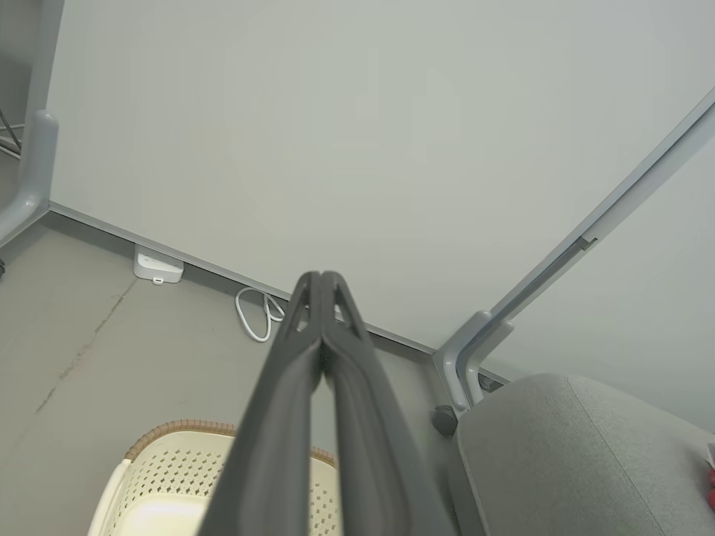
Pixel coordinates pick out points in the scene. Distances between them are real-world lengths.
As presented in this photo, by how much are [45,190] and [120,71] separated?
27.2 cm

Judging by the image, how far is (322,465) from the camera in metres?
0.468

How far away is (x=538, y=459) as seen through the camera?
0.546 meters

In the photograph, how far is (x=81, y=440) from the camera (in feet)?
1.505

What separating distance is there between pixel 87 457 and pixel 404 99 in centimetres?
69.5

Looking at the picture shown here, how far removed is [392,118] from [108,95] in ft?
1.516

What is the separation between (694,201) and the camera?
75.5 centimetres

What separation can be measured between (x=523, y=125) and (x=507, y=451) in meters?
0.541

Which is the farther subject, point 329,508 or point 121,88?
point 121,88

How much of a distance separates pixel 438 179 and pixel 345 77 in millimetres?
246

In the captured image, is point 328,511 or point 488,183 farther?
point 488,183

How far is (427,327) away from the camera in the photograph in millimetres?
905

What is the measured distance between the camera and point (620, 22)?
0.555 metres

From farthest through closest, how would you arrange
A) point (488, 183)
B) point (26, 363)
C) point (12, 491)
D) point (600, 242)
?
1. point (600, 242)
2. point (488, 183)
3. point (26, 363)
4. point (12, 491)

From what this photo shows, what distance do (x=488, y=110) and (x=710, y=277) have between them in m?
0.725

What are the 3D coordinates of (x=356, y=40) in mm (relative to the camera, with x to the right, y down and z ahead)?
(-1, -343, 533)

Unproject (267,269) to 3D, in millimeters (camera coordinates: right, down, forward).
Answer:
(-191, 3, 761)

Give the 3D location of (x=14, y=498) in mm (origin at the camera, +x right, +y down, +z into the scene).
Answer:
(-395, 268, 378)

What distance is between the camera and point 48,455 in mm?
426

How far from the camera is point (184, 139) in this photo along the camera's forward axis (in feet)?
1.927

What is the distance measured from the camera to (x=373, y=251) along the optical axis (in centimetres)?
75.9

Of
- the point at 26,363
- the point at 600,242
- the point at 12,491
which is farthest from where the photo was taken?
the point at 600,242

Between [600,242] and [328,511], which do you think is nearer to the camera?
[328,511]
